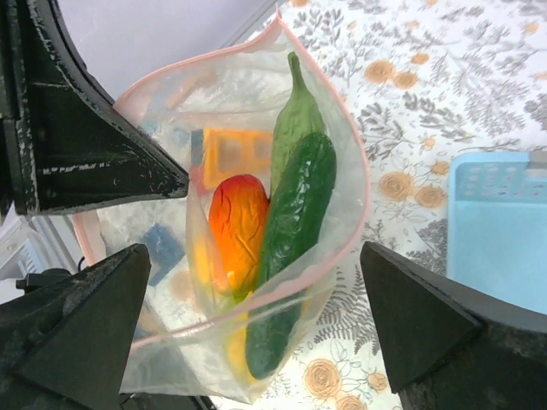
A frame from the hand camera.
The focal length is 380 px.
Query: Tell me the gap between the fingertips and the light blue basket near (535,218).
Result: 37.6 cm
